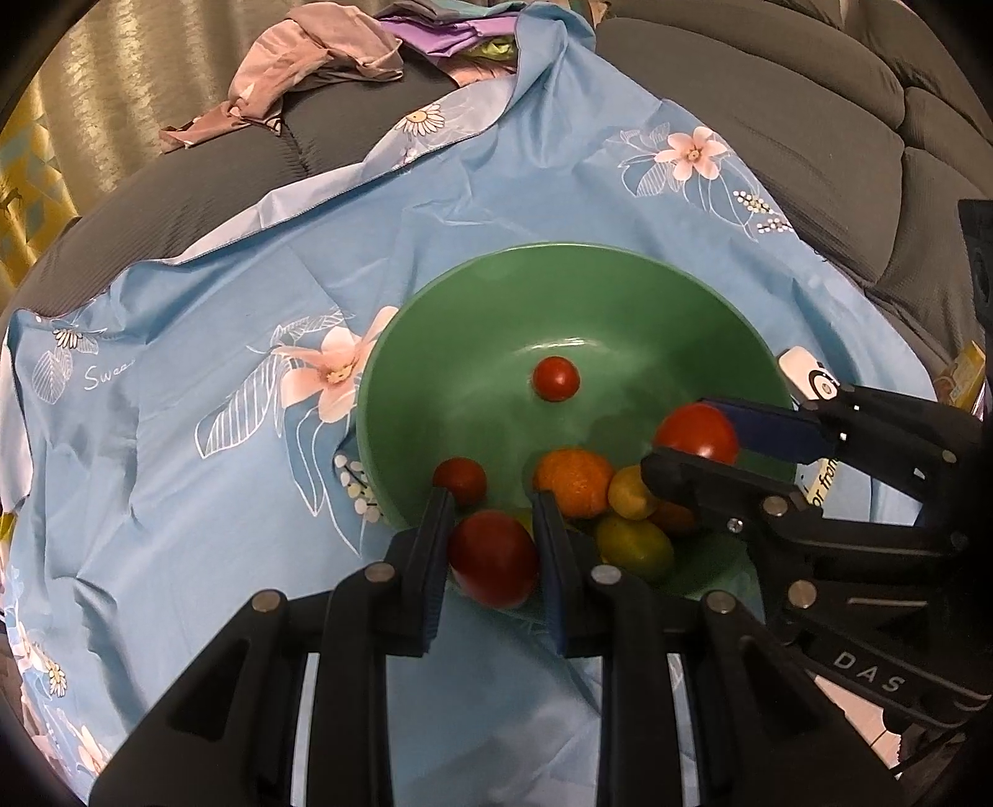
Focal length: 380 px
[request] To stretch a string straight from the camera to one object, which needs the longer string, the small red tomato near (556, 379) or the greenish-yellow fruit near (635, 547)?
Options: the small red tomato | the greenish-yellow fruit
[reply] the small red tomato
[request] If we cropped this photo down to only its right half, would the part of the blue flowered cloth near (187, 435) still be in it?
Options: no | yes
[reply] no
